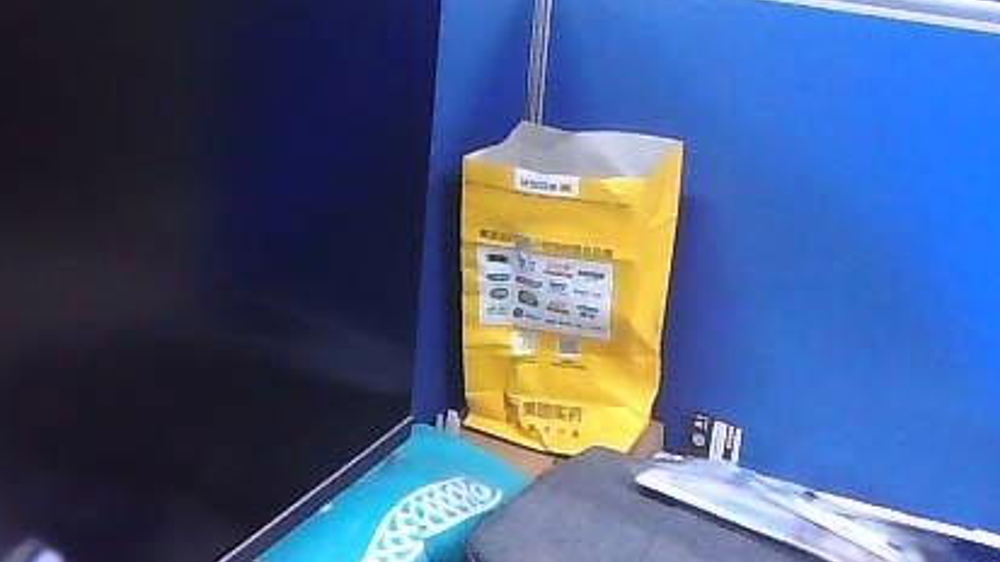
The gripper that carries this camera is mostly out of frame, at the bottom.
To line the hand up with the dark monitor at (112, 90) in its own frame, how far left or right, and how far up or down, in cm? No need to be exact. Left 18 cm, down 12 cm
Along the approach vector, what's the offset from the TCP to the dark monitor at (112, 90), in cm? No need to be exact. 33 cm
